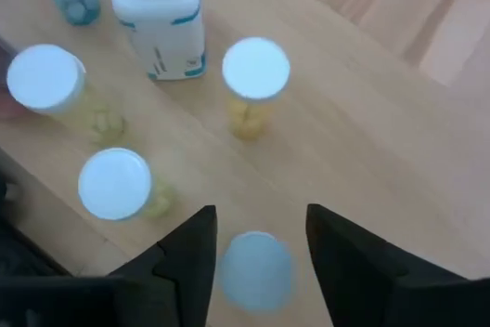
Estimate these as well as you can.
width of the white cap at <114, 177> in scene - 2.6cm
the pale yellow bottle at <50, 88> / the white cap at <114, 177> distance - 4.2cm
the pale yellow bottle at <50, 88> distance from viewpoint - 11.2cm
